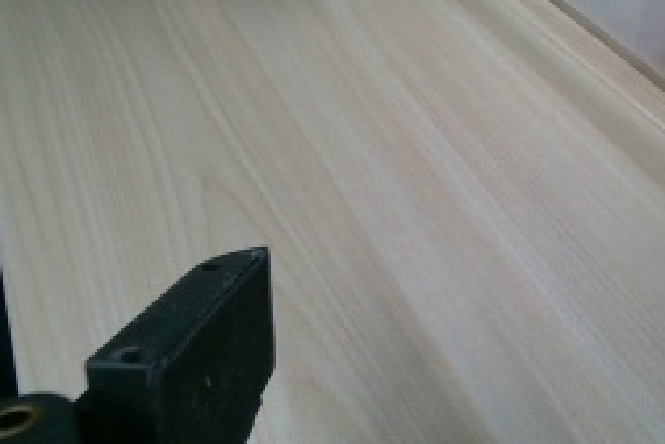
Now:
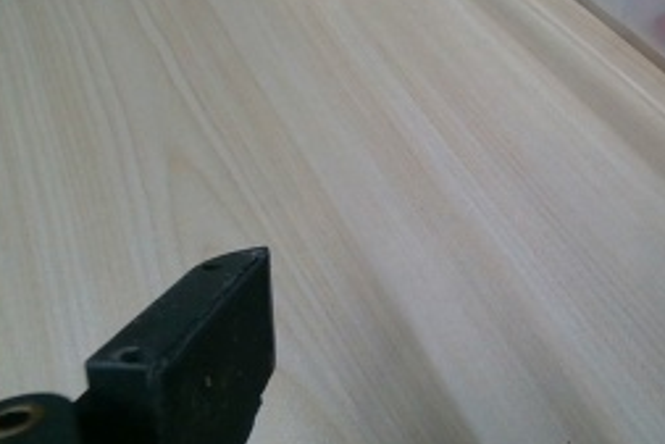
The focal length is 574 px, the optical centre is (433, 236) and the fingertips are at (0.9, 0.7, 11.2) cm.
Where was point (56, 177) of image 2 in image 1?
[97, 198]
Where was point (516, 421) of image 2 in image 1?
[540, 434]
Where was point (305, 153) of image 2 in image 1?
[333, 177]
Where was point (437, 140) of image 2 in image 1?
[460, 165]
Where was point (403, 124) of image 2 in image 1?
[427, 150]
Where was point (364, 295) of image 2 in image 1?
[393, 313]
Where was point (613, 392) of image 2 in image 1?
[632, 407]
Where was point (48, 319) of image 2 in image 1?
[92, 332]
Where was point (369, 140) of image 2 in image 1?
[395, 165]
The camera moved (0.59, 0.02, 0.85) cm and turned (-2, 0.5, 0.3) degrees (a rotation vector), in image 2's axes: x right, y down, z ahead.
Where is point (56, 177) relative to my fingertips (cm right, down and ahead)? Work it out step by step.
In image 1: (97, 198)
Lens distortion: small
Without the rotation = (97, 198) rotated by (2, -0.5, -0.3) degrees = (89, 179)
Disparity in x = 89 - 56 = 33 px
Pixels from centre = 89 - 433 = -344 px
Depth = (focal length * move right - pixels from centre * move ahead) / disparity = (574 * 0.59 - (-344) * 0.85) / 33 = (338.66 - (-292.4)) / 33 = 631.06 / 33 = 19.1 cm
Right of the camera: about -12.7 cm
Down from the camera: about -2.0 cm
Offset = (right, down, depth) - fingertips = (-12.7, -2.0, 19.1) - (0.9, 0.7, 11.2) = (-13.6, -2.7, 7.9) cm
Would closing now pinch that exact spot? no
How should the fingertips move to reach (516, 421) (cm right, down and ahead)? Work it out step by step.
In image 1: (540, 434)
Lens distortion: small
Without the rotation = (540, 434) rotated by (2, -0.5, -0.3) degrees = (535, 411)
Disparity in x = 535 - 516 = 19 px
Pixels from centre = 535 - 433 = 102 px
Depth = (focal length * move right - pixels from centre * move ahead) / disparity = (574 * 0.59 - 102 * 0.85) / 19 = (338.66 - 86.7) / 19 = 251.96 / 19 = 13.3 cm
Right of the camera = (x - centre x) * depth / focal length = (516 - 433) * 13.3 / 574 = 1.9 cm
Down from the camera = (y - centre y) * depth / focal length = (421 - 236) * 13.3 / 574 = 4.3 cm
Offset = (right, down, depth) - fingertips = (1.9, 4.3, 13.3) - (0.9, 0.7, 11.2) = (1.0, 3.6, 2.1) cm
Would closing now pinch that exact spot? no
